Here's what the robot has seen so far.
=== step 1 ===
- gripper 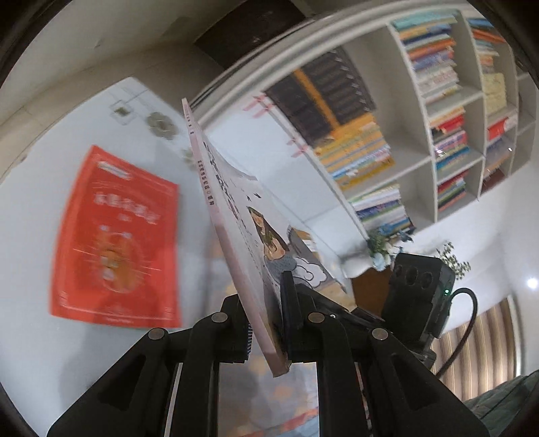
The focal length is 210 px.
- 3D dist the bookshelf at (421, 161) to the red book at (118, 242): 83 cm
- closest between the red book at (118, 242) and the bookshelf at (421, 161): the red book
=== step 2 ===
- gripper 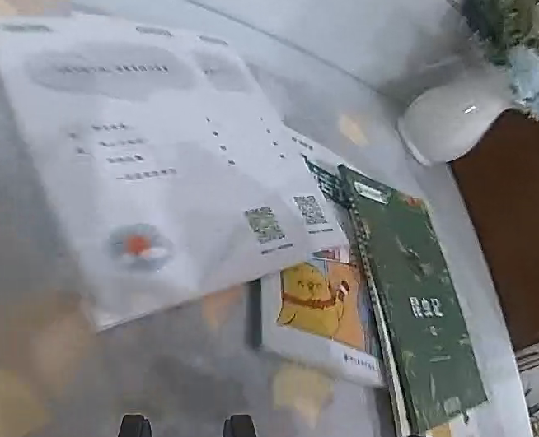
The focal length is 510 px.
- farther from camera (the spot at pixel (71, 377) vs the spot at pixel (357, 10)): the spot at pixel (357, 10)
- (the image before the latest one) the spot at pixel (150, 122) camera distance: 35 cm
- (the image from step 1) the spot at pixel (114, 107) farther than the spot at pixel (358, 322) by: 9 cm
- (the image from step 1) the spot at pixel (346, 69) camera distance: 36 cm
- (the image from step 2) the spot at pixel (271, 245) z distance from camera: 33 cm
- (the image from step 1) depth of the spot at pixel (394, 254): 90 cm
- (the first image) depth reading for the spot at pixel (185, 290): 28 cm
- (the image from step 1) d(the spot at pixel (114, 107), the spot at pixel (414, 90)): 75 cm
